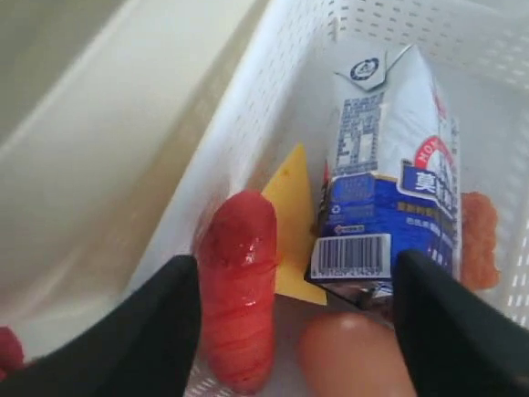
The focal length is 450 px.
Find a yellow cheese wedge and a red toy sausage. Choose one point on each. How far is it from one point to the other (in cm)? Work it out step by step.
Yellow cheese wedge: pixel (296, 224), depth ~ 19.2 cm
Red toy sausage: pixel (239, 288), depth ~ 15.4 cm
Gap in the image plane ~ 2.6 cm
Depth gap = 19.2 - 15.4 = 3.8 cm
Total distance = sqrt(gap in the image plane**2 + depth gap**2) = sqrt(2.6**2 + 3.8**2) = 4.6 cm
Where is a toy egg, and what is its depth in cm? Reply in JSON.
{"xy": [351, 356], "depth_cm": 17.3}
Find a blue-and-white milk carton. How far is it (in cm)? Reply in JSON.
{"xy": [392, 169], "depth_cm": 16.7}
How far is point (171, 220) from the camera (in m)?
0.141
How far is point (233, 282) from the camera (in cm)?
15.3
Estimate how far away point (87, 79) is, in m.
0.103
